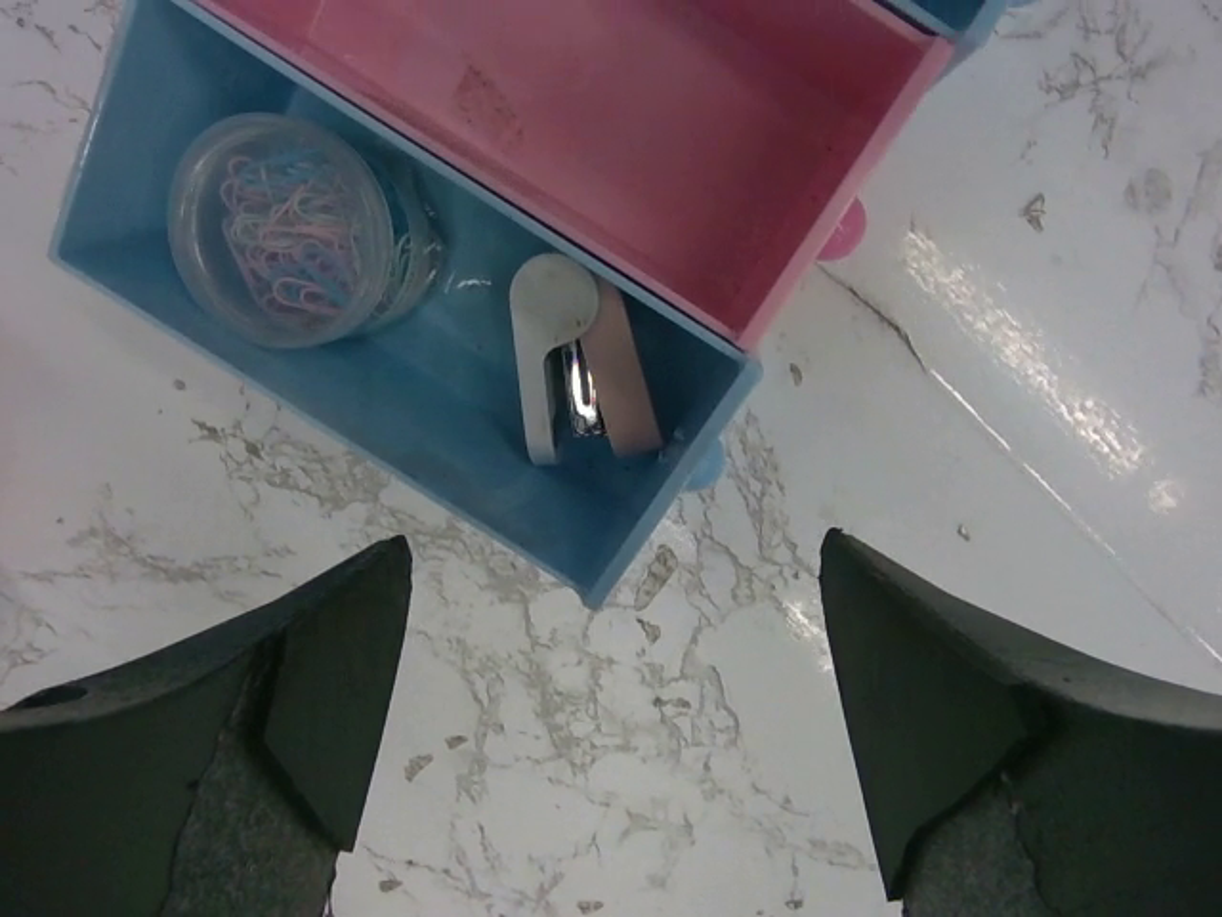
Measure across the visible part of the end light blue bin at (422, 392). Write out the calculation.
Real size: about 16.6 cm
Edge pixels: (95, 115), (680, 487)
Apparent size = sqrt((680 - 95)^2 + (487 - 115)^2) = 693 px
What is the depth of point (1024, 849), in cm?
7.4
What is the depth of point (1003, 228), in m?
0.226
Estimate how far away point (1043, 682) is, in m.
0.077
